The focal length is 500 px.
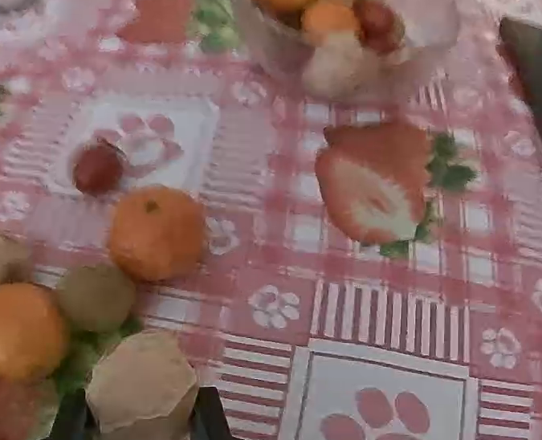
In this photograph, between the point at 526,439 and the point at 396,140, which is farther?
the point at 396,140

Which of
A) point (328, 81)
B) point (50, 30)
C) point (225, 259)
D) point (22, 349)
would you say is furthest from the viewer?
point (50, 30)

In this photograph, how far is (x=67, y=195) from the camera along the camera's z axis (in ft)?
0.701

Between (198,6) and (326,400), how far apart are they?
262 millimetres

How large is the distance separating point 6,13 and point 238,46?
188 millimetres

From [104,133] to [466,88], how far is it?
0.692ft

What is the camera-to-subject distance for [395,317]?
189 mm

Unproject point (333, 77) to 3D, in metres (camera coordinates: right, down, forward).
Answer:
(0.033, -0.069, 0.237)

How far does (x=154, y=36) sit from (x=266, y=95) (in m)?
0.089

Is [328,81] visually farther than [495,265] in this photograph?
Yes

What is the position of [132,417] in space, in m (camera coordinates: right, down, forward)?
(-0.029, 0.044, 0.100)

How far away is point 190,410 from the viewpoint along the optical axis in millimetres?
108

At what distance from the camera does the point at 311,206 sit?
21.8 cm

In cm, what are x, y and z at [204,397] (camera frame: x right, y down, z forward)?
(-1.4, 4.1, 10.8)

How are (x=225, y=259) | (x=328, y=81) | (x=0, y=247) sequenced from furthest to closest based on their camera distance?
(x=328, y=81) → (x=225, y=259) → (x=0, y=247)

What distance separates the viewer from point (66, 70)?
0.270 metres

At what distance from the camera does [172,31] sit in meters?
0.295

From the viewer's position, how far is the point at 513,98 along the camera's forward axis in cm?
28.0

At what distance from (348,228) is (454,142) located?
0.088 meters

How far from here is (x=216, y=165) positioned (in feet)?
0.750

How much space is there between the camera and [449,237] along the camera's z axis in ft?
0.702

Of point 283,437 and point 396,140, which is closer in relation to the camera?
point 283,437

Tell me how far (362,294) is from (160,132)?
0.409 feet
